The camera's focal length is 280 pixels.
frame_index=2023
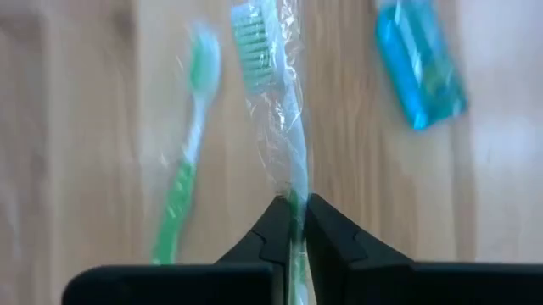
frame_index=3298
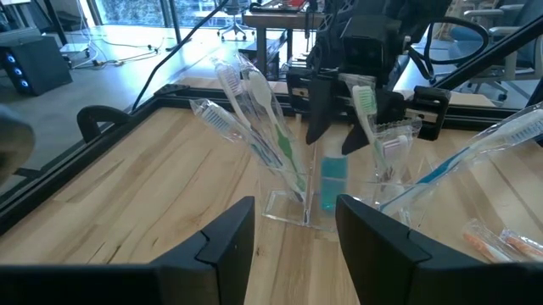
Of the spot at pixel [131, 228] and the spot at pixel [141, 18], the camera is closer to the spot at pixel [131, 228].
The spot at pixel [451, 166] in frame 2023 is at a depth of 164 mm.
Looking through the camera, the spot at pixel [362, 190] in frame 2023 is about 155 mm away.
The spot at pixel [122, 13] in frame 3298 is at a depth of 4336 mm.
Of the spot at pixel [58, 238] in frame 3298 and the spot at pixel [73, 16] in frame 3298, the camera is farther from the spot at pixel [73, 16] in frame 3298.
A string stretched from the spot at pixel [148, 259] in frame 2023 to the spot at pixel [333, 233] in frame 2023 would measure 108 mm.
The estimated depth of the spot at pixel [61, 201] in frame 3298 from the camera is 364 mm.
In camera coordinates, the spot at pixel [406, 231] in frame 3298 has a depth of 73 mm.
